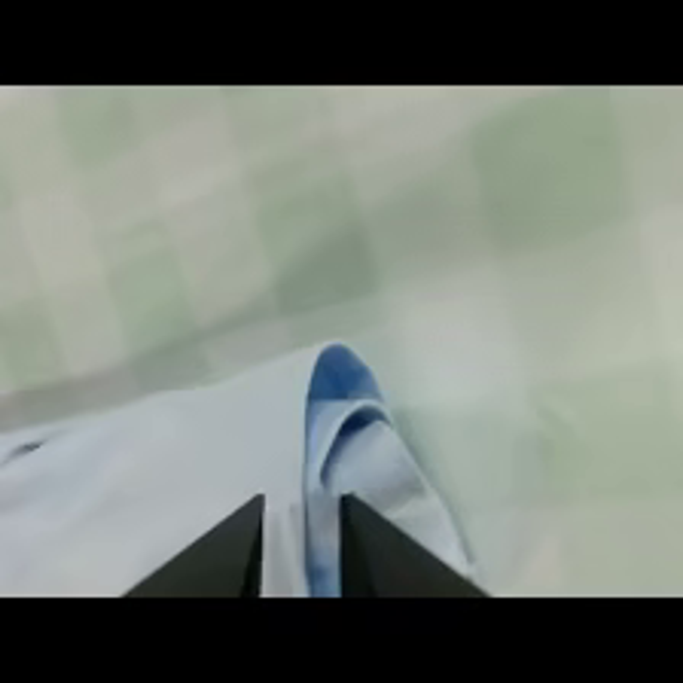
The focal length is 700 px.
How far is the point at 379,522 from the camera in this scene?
0.567 ft

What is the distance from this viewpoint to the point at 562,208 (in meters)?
0.195

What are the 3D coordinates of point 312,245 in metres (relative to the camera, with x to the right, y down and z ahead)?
(0.006, -0.046, 0.236)

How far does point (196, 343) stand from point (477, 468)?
0.115m

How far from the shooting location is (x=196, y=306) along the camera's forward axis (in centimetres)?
26.7

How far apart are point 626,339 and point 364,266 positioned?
0.081 m

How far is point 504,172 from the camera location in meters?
0.200

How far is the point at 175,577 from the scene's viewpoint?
0.137 metres

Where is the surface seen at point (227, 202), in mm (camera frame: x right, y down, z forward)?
(-25, -64, 250)

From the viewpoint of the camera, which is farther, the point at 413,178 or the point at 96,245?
the point at 96,245

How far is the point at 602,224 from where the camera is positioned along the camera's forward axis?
0.190 m

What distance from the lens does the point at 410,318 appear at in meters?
0.225

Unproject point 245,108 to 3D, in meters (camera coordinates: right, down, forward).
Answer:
(-0.017, -0.093, 0.237)

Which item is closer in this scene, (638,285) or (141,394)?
(638,285)

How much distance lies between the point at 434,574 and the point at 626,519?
95mm

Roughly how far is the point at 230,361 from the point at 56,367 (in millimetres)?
96

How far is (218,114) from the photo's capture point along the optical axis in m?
0.243

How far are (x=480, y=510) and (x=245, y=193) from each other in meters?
0.134

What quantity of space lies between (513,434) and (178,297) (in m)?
0.135

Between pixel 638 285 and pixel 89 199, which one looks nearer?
pixel 638 285

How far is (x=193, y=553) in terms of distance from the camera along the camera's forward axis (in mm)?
150
